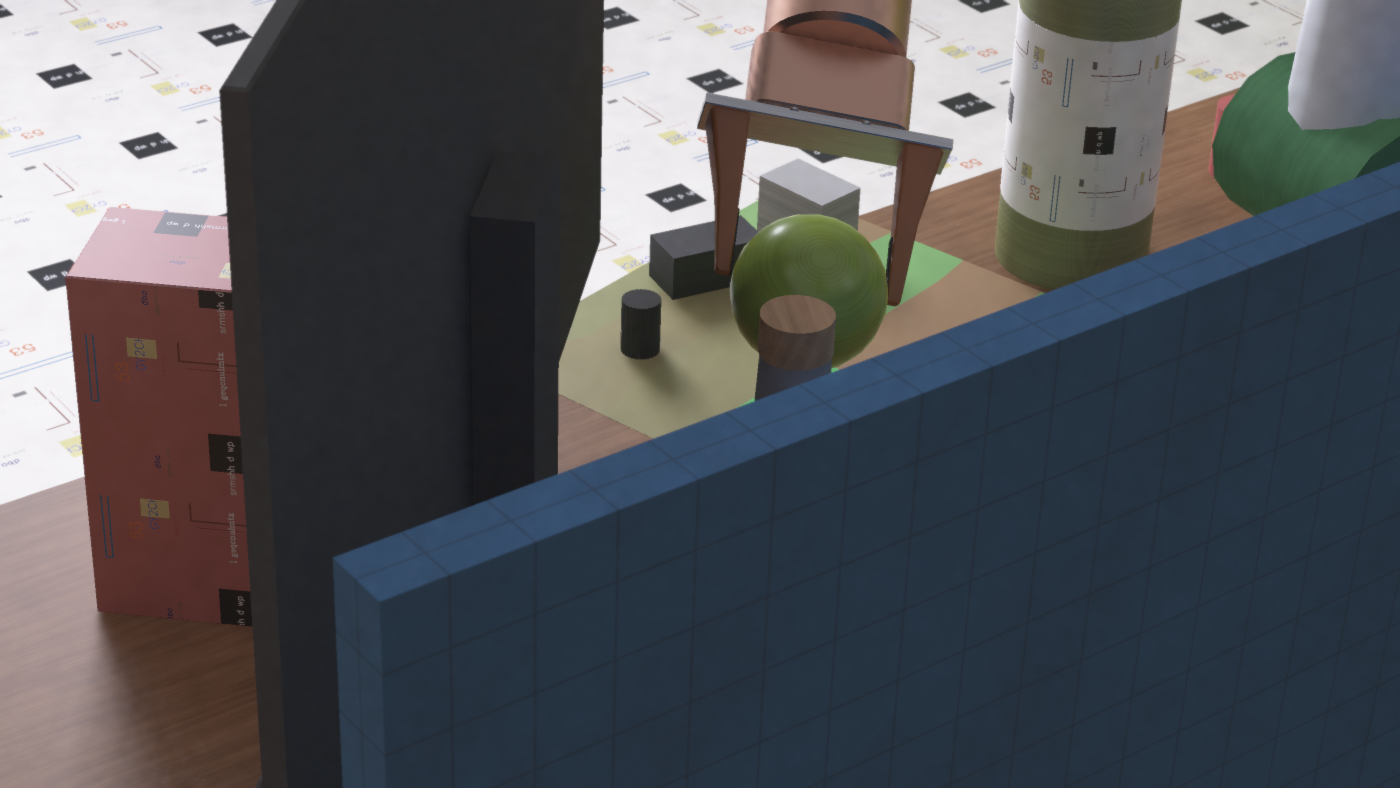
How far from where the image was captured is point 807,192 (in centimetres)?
162.8

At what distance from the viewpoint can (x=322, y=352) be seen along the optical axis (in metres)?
0.87

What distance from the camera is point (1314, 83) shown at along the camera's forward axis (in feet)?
4.54

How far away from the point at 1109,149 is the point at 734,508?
3.053ft

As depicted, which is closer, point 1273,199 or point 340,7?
point 340,7

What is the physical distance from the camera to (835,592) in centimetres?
71.9

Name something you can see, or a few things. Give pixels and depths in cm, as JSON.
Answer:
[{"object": "cap", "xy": [640, 324], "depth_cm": 153.1}]

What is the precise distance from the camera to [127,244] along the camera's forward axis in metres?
1.27

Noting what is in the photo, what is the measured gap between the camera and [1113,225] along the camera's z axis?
1.60 m

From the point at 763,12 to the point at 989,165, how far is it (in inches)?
21.26

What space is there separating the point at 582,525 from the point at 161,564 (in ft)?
2.30

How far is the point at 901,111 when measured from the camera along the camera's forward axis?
4.363 feet

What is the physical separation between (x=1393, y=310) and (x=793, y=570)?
0.709ft

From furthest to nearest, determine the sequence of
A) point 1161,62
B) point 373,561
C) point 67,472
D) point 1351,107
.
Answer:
point 67,472 > point 1161,62 > point 1351,107 > point 373,561

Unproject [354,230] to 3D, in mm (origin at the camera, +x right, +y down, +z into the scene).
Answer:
(-108, -51, 901)

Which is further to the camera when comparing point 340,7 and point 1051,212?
point 1051,212

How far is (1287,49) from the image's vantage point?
4077 millimetres

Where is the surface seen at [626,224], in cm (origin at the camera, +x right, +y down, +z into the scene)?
(-9.1, -21.1, 357.5)
